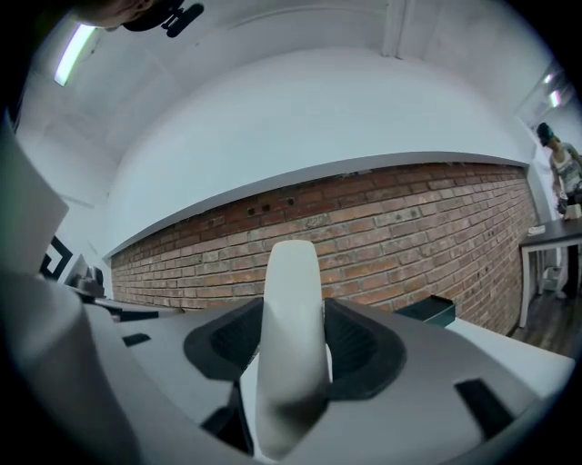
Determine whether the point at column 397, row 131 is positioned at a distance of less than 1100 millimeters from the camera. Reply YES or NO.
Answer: YES.
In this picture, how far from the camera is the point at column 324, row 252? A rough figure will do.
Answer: 551 millimeters.
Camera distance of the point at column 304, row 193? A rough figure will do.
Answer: 614 millimeters.
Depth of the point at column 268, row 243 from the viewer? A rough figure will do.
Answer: 599 millimeters.
